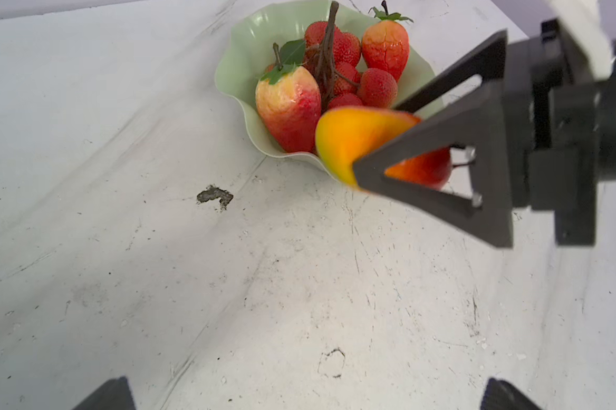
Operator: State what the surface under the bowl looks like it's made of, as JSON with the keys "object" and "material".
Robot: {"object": "tabletop", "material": "white marble or a marble-effect covering"}
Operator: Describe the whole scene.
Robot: A dark gripper reaches in from the right, holding a yellow, orange and red fruit that looks like a mango. Behind it, a pale green bowl with a wavy rim holds several red and yellow fruits, which may be artificial. The white, marble-look surface below is scuffed, with a dark chipped patch left of the centre.
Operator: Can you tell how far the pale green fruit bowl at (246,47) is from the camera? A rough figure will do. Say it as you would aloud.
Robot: Thirty-six centimetres
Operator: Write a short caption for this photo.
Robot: Robot gripper holding a mango by a fruit bowl
